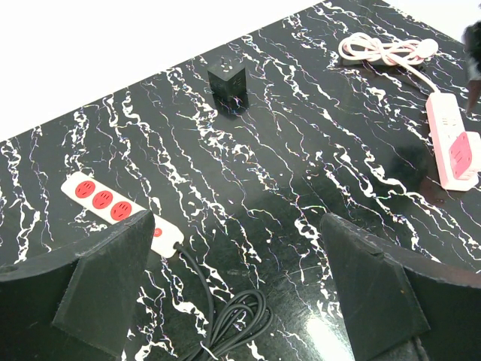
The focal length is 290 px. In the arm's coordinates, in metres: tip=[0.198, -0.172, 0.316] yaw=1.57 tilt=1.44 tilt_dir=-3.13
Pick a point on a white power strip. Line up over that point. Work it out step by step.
White power strip: pixel (102, 201)
Going straight down, the gripper lands at: (260, 313)
Error right in the picture ≈ -0.263 m
Error up in the picture ≈ 0.178 m
Picture right, in the arm's axes = (cos(yaw), sin(yaw)) = (cos(1.57), sin(1.57)) = (0.001, 1.000)
Picture up, in the arm's axes = (-sin(yaw), cos(yaw)) = (-1.000, 0.001)
Move = error right × picture right + error up × picture up = -0.263 × (0.001, 1.000) + 0.178 × (-1.000, 0.001) = (-0.178, -0.263) m
Goal = tip + move = (0.198, -0.172) + (-0.178, -0.263) = (0.020, -0.435) m
Distance to move = √((-0.178)² + (-0.263)²) = 0.318 m
Lined up before the move (within 0.02 m)? 0.318 ≥ 0.02, so no
